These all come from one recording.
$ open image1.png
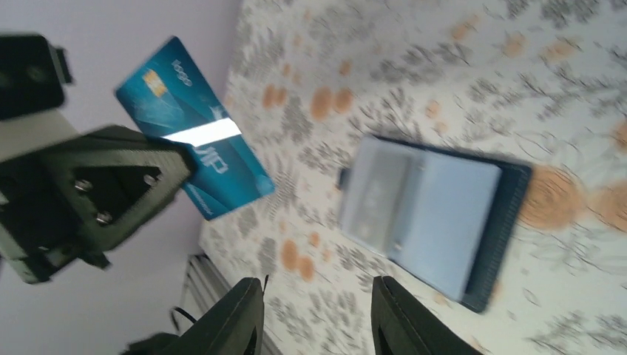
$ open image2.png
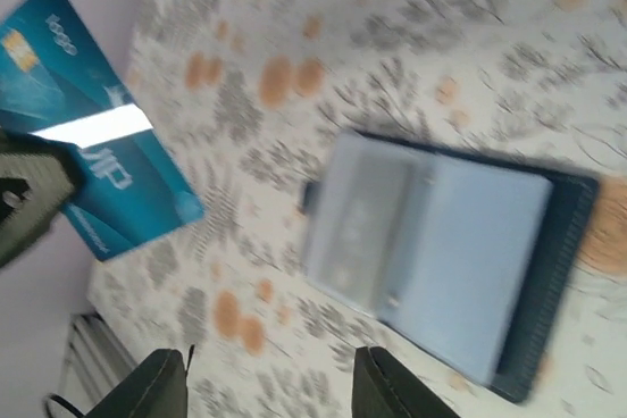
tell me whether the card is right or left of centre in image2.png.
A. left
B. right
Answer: A.
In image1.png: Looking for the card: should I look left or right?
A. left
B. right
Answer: A.
